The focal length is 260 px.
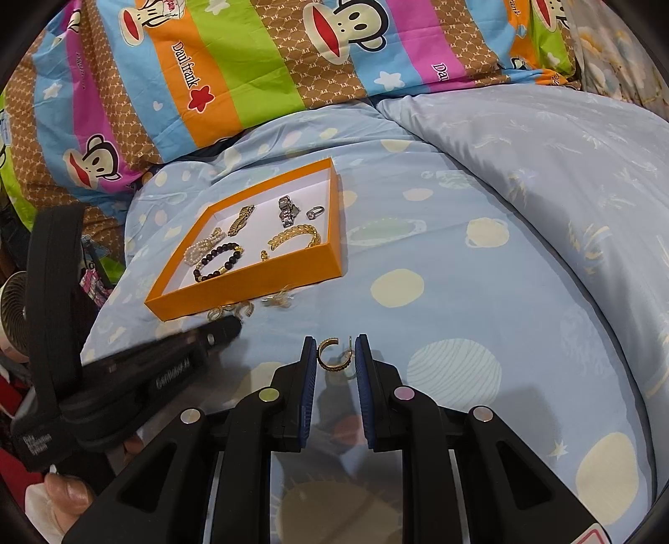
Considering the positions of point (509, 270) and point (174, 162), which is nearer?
point (509, 270)

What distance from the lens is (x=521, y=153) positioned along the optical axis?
0.180 metres

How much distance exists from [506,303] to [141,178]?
0.854 m

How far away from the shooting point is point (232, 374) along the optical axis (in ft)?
0.522

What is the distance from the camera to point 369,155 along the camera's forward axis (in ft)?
1.148

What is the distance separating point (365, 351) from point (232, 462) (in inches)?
2.78

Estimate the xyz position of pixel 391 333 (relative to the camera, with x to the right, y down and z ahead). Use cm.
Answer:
(3.2, 3.0, 14.5)

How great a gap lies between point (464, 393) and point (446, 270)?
0.084 meters

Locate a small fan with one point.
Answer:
(16,305)

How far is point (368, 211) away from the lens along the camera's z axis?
244 mm

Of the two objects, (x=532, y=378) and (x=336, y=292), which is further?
(x=336, y=292)

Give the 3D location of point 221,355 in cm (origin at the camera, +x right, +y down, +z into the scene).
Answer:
(-8.5, 5.5, 17.4)

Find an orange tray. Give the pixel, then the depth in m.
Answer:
(251, 288), 0.198 m

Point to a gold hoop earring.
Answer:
[334, 358]

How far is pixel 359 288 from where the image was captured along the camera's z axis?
177 millimetres

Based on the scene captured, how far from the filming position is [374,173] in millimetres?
304

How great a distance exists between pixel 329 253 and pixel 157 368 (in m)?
0.128

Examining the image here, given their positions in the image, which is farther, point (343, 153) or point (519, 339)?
point (343, 153)

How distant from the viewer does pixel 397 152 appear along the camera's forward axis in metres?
0.325

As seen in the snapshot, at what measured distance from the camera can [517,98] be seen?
1.069 feet
